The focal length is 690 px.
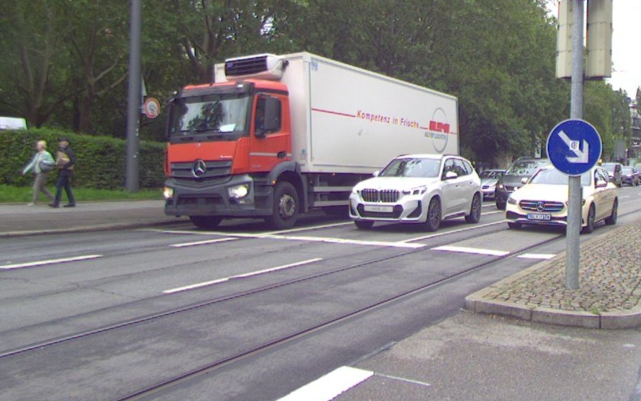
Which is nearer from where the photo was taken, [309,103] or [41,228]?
[41,228]

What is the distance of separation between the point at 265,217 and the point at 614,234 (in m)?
7.59

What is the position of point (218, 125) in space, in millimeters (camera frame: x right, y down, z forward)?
(-2031, -1487, 14435)

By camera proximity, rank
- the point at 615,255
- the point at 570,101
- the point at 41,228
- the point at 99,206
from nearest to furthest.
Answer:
1. the point at 615,255
2. the point at 41,228
3. the point at 99,206
4. the point at 570,101

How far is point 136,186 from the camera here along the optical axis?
72.4 feet

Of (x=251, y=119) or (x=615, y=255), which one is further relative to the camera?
(x=251, y=119)

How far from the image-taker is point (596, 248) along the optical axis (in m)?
9.87

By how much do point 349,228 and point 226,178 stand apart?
2.74m

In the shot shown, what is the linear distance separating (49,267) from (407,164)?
9825 mm

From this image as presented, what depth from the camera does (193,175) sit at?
14.7 metres

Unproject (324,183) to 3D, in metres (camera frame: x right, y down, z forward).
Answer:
(0.11, -0.40, 16.56)

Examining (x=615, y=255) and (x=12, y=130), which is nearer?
(x=615, y=255)

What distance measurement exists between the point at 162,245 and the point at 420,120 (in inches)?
464

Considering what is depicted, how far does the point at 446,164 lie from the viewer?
49.6 feet

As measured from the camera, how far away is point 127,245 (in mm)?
10667

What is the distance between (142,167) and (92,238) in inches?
504

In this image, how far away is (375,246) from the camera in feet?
35.0

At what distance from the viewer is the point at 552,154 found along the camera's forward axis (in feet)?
23.9

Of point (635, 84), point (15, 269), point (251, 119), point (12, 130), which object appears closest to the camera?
point (635, 84)

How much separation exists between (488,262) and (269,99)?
6731 mm

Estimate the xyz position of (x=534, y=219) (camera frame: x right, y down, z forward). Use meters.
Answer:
(4.93, 0.42, 15.54)

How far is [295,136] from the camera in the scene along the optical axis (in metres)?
15.8

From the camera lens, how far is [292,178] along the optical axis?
50.2 ft
